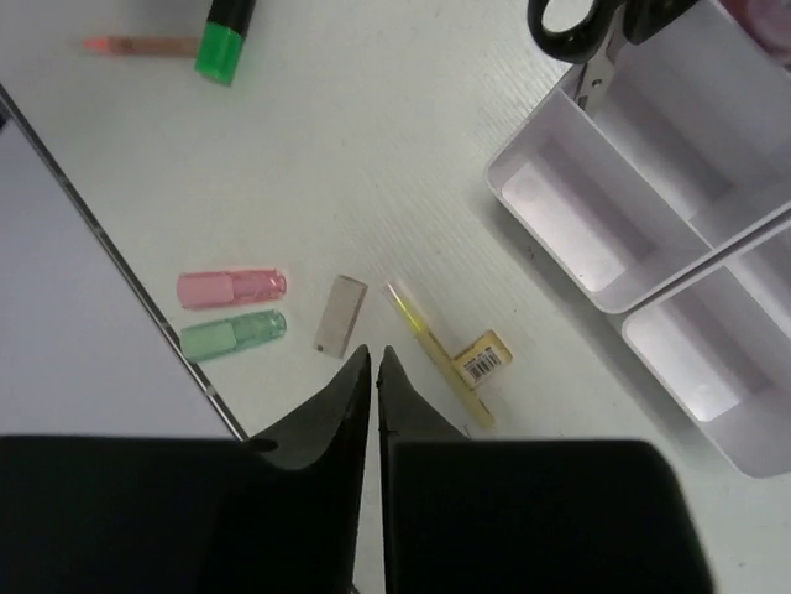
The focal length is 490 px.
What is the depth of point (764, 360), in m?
0.247
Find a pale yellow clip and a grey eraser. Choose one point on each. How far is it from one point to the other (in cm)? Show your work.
Pale yellow clip: pixel (443, 355), depth ~ 31.6 cm
Grey eraser: pixel (339, 316), depth ~ 32.8 cm
Difference in the image plane ~ 7.3 cm
Depth difference = 32.8 - 31.6 = 1.2 cm
Straight-line distance = sqrt(difference in the image plane**2 + depth difference**2) = sqrt(7.3**2 + 1.2**2) = 7.4 cm
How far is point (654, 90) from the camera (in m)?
0.255
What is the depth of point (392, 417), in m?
0.090
